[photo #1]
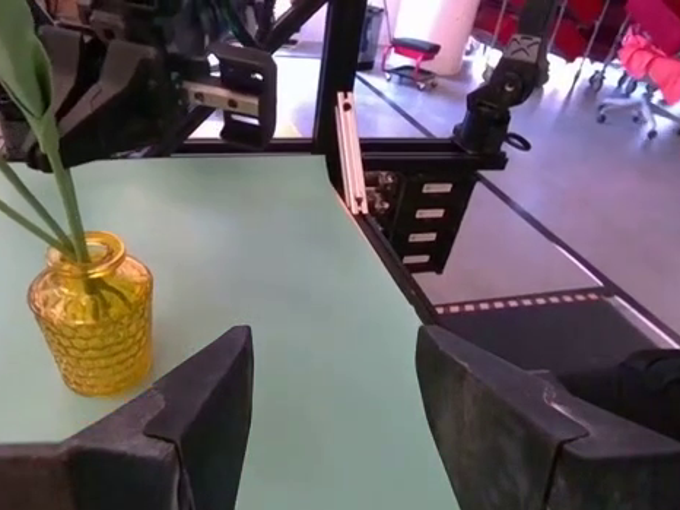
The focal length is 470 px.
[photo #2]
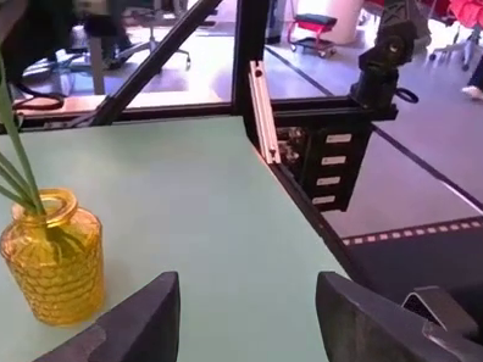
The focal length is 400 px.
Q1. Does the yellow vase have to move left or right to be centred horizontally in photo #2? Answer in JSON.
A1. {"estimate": "right"}

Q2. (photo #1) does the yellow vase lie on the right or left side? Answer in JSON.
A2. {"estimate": "left"}

